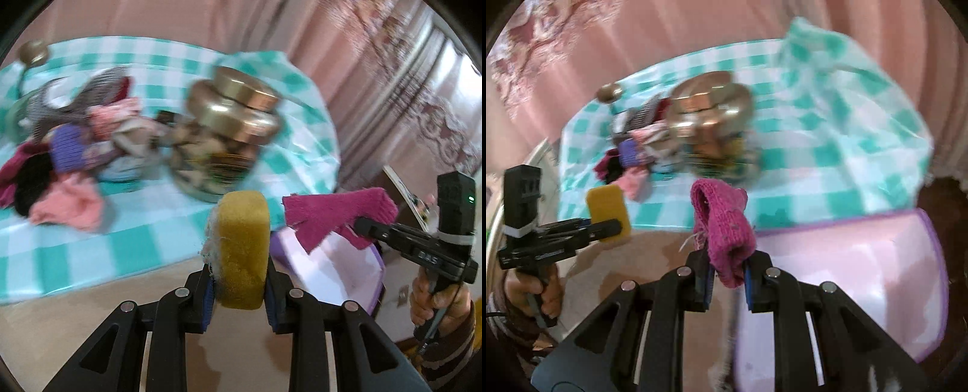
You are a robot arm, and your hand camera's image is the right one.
Tell me the distance between the surface at [589, 162] and the magenta knitted sock at [724, 229]. A rough figure will do. Tell me briefly.
Somewhere around 67cm.
How far off is the magenta knitted sock at [724, 229] from whoever took this picture? A rough figure will do. Tell me briefly.
7cm, roughly.
How far is the surface at [788, 263] from me, looking through this camera? A rough figure will do. Answer in a sentence.
It's about 21cm away.
What distance is the surface at [667, 120] from the camera at? A rough figure will do. Tell me briefly.
Approximately 23cm.
